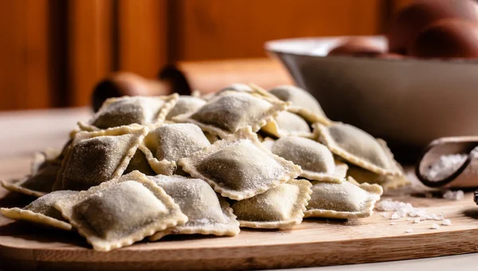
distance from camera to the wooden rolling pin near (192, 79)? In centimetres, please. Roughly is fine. It's about 81 cm away.
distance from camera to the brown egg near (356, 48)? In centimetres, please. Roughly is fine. It's about 74 cm away.
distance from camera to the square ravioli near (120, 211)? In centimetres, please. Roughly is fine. It's about 50 cm away.
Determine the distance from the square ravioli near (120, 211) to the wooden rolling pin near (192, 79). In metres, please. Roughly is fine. Roughly 0.32 m in a straight line.
